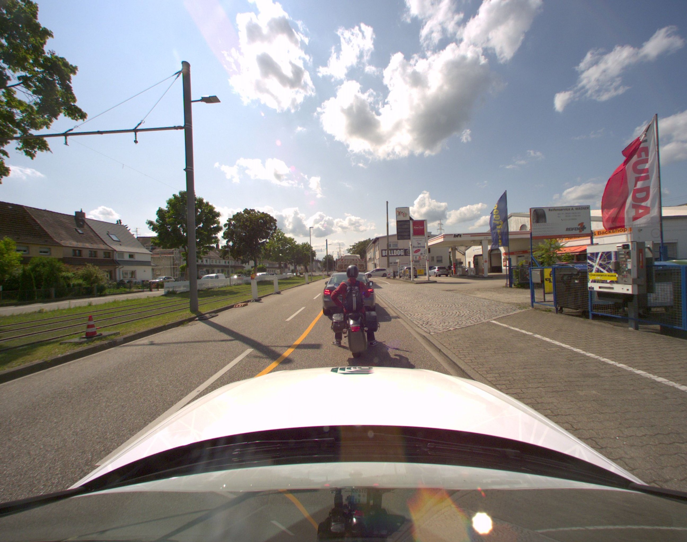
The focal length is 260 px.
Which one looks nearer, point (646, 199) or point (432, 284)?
point (646, 199)

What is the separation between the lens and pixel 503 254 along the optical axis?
37374 mm

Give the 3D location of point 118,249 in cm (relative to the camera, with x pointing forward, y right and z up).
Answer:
(3739, -3344, 291)

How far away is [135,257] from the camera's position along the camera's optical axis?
39.9m

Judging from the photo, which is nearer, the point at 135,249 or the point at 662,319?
the point at 662,319

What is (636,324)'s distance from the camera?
5939 mm

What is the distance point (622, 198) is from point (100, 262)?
161ft

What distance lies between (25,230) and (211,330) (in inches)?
1501

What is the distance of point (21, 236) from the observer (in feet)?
88.8

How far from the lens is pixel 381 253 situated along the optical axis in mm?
49655

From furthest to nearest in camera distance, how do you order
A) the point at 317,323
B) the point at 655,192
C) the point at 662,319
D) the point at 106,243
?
the point at 106,243 → the point at 655,192 → the point at 317,323 → the point at 662,319

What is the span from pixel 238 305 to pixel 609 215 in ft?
49.8

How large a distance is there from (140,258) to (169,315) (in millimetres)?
40780

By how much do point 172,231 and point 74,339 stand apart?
1983 cm

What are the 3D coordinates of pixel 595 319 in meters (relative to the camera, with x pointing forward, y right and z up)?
(6.68, 6.44, -1.27)

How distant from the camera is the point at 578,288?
6.64m

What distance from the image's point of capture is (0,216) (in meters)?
26.8

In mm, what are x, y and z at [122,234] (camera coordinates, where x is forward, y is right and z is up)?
(41293, -36297, 5510)

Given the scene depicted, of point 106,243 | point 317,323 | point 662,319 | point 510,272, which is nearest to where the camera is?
point 662,319

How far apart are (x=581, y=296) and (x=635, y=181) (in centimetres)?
538

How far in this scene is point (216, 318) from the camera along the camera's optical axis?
9.30m

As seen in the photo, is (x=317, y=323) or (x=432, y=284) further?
(x=432, y=284)

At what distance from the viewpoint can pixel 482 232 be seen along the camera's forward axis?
28265mm
